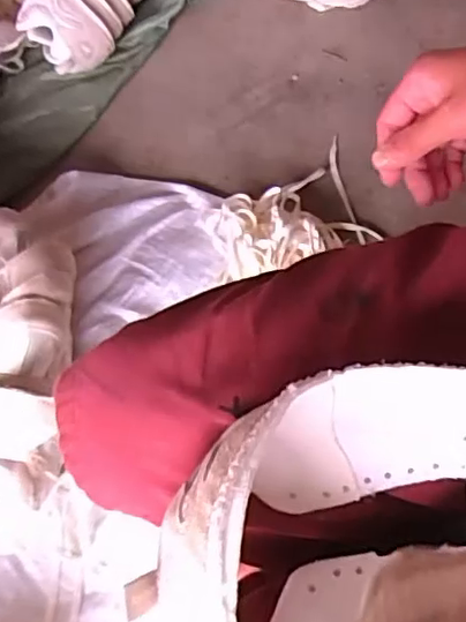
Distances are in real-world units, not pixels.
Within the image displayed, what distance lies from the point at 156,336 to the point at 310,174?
2.104 ft

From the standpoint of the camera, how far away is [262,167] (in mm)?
970

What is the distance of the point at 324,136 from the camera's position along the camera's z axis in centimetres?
97.8

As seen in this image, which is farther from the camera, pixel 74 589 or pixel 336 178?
pixel 336 178

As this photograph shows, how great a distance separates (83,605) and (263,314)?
1.765ft

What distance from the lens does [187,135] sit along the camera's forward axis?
1.016 metres

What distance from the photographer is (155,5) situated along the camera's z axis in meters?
1.082

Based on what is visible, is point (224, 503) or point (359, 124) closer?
point (224, 503)

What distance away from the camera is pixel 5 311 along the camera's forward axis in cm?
72.4

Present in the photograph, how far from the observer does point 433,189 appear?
0.427m

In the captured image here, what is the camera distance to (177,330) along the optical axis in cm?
36.6

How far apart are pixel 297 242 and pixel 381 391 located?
53.5 cm

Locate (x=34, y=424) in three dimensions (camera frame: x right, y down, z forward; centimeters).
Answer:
(-19.5, 10.8, 70.2)

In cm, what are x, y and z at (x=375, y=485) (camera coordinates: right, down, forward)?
(7.7, 9.2, 36.0)

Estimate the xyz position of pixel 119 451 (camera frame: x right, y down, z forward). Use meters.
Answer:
(-0.056, 0.069, 0.353)

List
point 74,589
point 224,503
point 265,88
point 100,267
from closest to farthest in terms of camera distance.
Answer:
1. point 224,503
2. point 74,589
3. point 100,267
4. point 265,88

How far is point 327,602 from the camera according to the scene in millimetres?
348

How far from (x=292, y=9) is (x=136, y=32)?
0.263 metres

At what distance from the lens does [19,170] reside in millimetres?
1022

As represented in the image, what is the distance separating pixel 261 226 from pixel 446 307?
0.540 m

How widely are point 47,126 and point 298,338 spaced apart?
2.636 ft

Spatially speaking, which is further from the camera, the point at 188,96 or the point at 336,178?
the point at 188,96

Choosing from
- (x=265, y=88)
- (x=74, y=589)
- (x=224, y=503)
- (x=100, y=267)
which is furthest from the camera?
(x=265, y=88)
